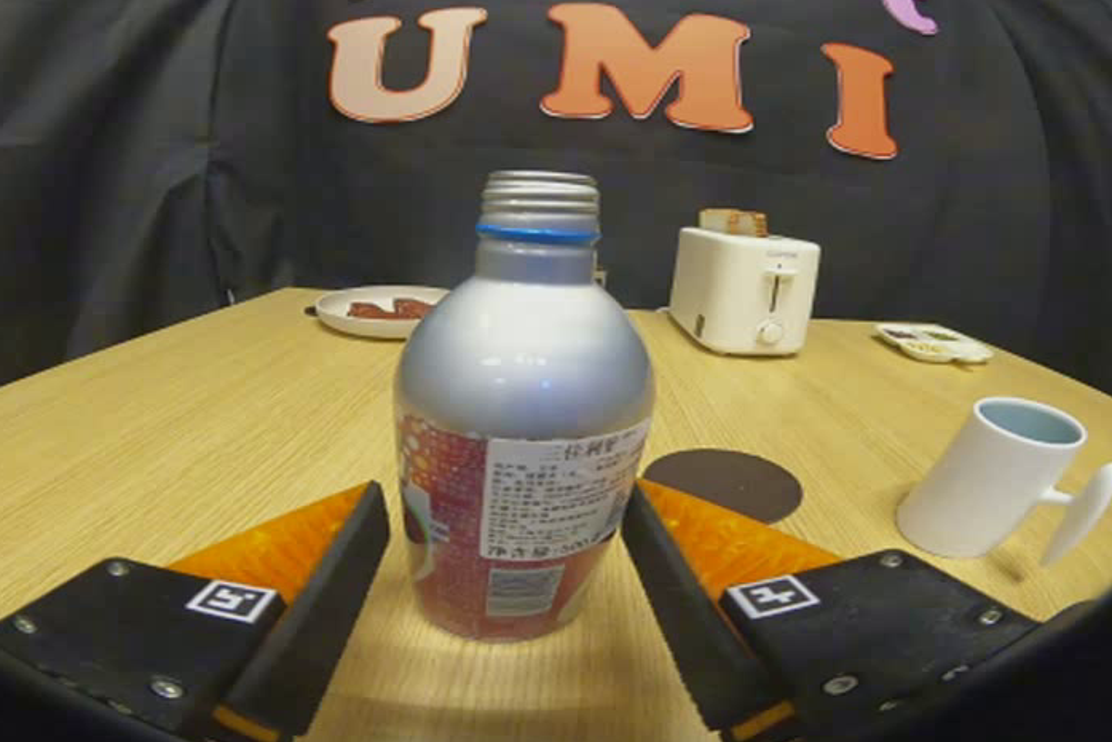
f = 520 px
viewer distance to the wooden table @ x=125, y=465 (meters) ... 0.263
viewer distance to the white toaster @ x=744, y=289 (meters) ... 0.491
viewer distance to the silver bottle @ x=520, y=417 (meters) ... 0.112
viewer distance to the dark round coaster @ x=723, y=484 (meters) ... 0.281
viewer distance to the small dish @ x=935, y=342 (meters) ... 0.507
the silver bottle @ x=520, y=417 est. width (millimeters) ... 64
